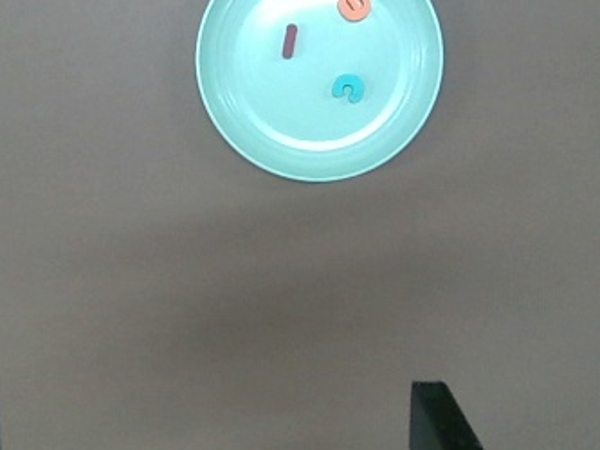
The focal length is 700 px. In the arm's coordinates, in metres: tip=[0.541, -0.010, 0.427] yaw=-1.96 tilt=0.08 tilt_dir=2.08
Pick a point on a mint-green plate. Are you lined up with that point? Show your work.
Mint-green plate: at (294, 116)
Going straight down, the gripper lands at: (264, 131)
Error right in the picture ≈ 0.026 m
Error up in the picture ≈ 0.012 m
Picture right, in the arm's axes = (cos(yaw), sin(yaw)) = (cos(-1.96), sin(-1.96)) = (-0.379, -0.925)
Picture up, in the arm's axes = (-sin(yaw), cos(yaw)) = (0.925, -0.379)
Move = error right · picture right + error up · picture up = 0.026 · (-0.379, -0.925) + 0.012 · (0.925, -0.379) = (0.001, -0.029) m
New position = tip + move = (0.541, -0.010) + (0.001, -0.029) = (0.542, -0.039) m
Length of the move = √(0.001² + (-0.029)²) = 0.029 m
Lined up (within 0.02 m)? 0.029 ≥ 0.02, so no
